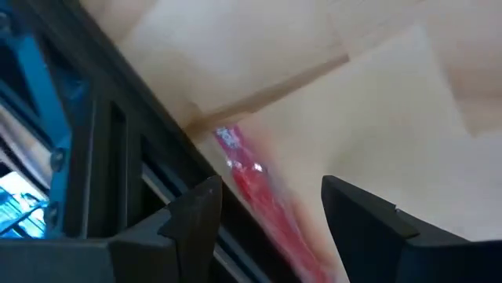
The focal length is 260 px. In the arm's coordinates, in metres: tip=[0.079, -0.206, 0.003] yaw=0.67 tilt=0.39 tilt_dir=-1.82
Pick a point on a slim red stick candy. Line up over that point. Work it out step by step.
Slim red stick candy: pixel (263, 192)
Going straight down, the gripper lands at: (285, 162)
Error right in the image ≈ -0.011 m
Error up in the image ≈ -0.024 m
Image right, in the arm's axes = (cos(yaw), sin(yaw)) = (cos(0.67), sin(0.67)) = (0.784, 0.621)
Image up, in the arm's axes = (-sin(yaw), cos(yaw)) = (-0.621, 0.784)
Move = error right × image right + error up × image up = -0.011 × (0.784, 0.621) + (-0.024) × (-0.621, 0.784) = (0.006, -0.026) m
Goal = tip + move = (0.079, -0.206) + (0.006, -0.026) = (0.085, -0.232) m
Distance to move = √(0.006² + (-0.026)²) = 0.027 m
Lined up before the move (within 0.02 m)? 0.027 ≥ 0.02, so no
